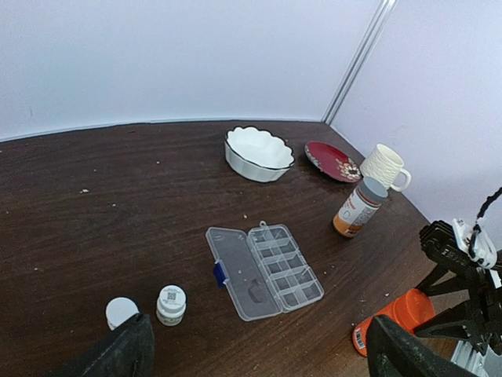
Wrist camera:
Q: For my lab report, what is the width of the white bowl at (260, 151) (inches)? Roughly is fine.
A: It measures about 5in.
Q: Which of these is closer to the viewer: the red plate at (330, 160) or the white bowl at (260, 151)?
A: Looks like the white bowl.
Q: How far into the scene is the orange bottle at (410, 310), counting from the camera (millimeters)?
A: Maybe 237mm.
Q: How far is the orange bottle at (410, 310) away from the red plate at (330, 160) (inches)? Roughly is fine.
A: I'd say 18in.
